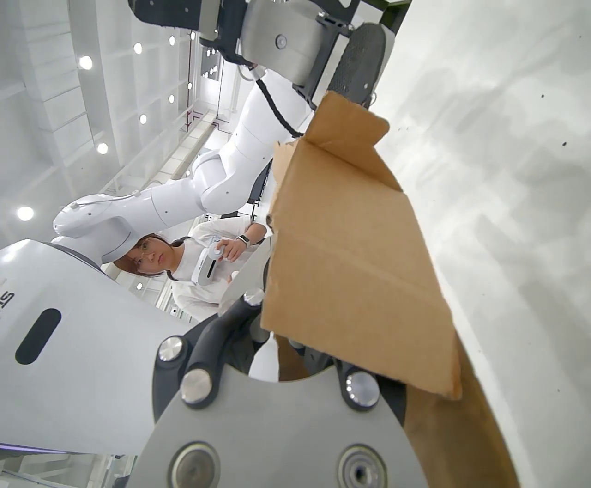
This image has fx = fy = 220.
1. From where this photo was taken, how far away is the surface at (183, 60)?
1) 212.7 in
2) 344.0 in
1)
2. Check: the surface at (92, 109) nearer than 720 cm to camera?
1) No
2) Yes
2)
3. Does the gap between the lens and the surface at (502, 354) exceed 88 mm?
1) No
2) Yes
2)
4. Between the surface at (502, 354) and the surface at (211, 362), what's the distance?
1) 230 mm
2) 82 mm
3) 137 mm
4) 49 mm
1)
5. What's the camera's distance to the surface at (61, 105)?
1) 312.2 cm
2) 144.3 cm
1)
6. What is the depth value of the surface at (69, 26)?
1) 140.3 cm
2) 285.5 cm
2)
